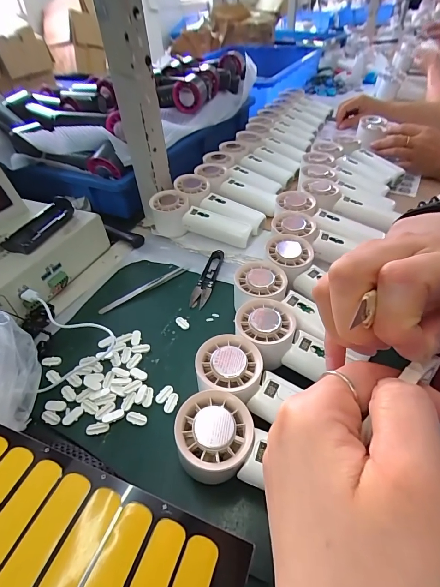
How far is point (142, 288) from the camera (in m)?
0.421
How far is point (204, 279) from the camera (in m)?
0.420
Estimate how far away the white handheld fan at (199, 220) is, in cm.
48.6
